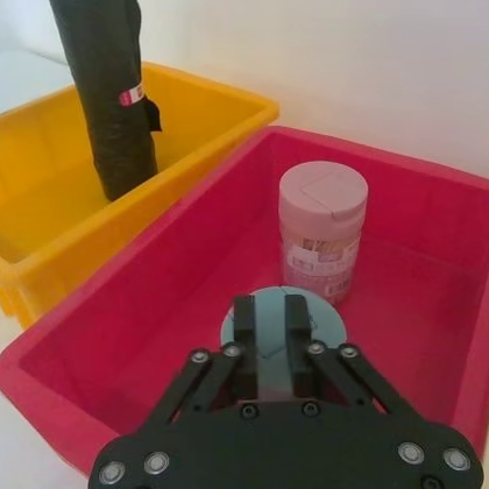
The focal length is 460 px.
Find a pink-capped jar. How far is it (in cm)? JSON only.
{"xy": [319, 227], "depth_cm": 24.3}
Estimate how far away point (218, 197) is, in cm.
29.0
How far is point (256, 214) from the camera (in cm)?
34.5
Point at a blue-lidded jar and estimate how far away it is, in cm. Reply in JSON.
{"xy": [328, 318], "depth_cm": 18.2}
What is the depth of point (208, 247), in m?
0.30
